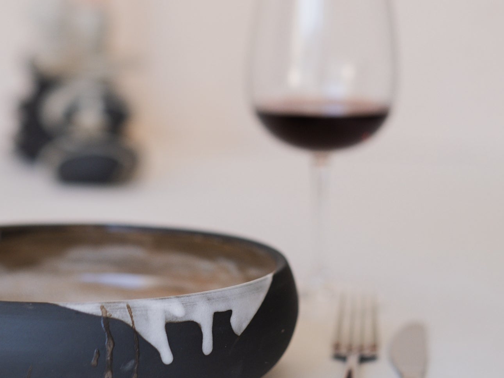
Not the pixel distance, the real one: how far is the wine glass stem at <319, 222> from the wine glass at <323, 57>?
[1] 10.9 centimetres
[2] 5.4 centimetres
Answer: [1] 10.9 centimetres
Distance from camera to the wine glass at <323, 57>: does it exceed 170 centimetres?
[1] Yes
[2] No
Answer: [2] No
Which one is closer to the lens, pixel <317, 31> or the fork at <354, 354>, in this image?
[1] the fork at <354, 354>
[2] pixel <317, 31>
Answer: [1] the fork at <354, 354>
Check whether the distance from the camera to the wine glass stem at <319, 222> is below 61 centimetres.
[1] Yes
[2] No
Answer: [2] No
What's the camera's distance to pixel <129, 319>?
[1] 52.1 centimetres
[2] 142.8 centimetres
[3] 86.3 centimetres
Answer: [1] 52.1 centimetres
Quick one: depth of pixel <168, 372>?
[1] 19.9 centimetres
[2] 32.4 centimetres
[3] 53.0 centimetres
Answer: [3] 53.0 centimetres
